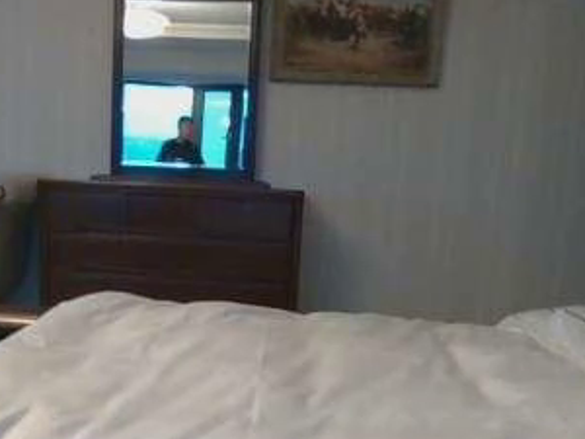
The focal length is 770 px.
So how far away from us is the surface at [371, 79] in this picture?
about 3.67 metres
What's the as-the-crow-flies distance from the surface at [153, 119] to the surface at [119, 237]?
about 0.67 metres
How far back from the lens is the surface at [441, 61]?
about 3.68 metres
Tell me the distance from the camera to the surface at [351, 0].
about 3.65 metres
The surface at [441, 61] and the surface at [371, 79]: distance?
about 0.32 metres
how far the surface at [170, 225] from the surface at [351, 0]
about 1.33 metres
